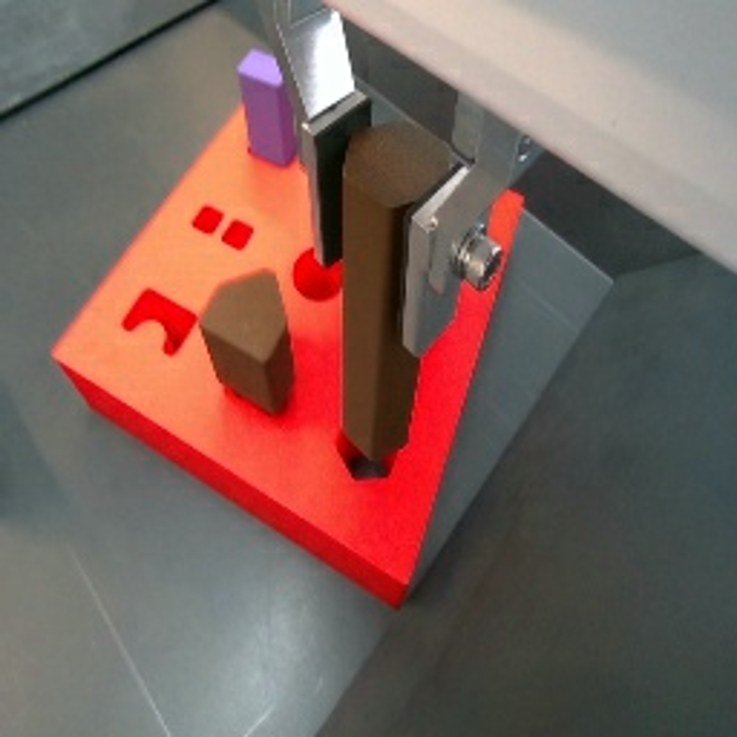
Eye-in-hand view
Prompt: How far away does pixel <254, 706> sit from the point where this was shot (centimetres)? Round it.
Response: Around 24 centimetres

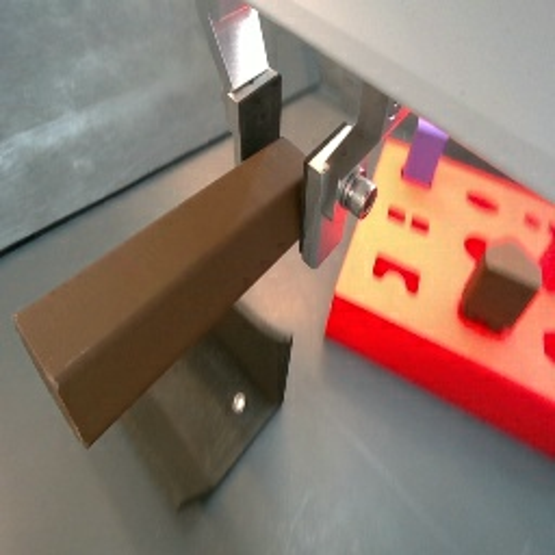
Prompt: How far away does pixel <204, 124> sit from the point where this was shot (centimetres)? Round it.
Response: Around 49 centimetres

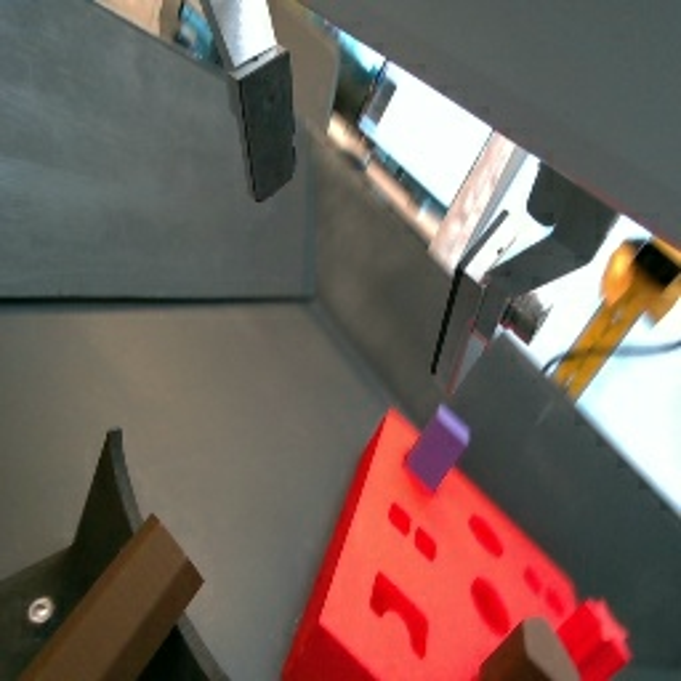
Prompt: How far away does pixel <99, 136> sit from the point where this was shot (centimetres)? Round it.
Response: Around 37 centimetres

